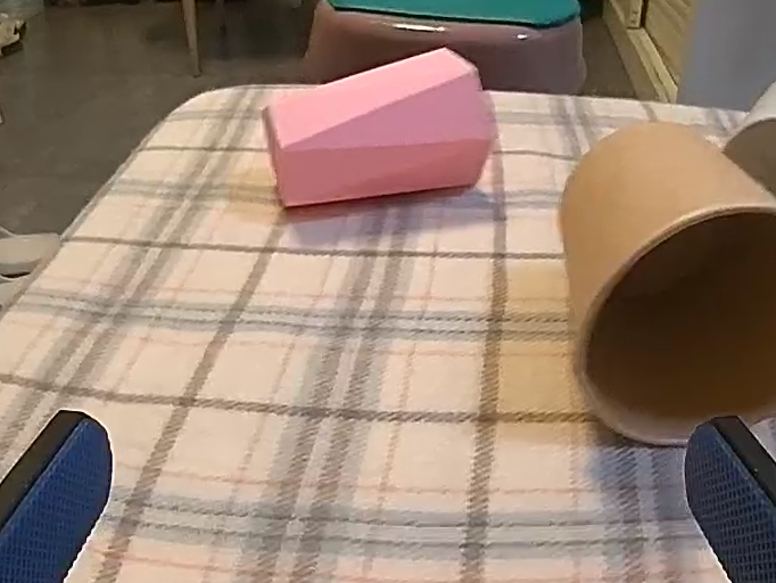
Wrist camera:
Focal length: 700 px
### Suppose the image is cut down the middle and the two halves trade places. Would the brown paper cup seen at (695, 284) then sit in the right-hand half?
no

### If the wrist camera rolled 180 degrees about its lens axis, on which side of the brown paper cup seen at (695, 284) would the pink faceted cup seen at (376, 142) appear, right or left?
right

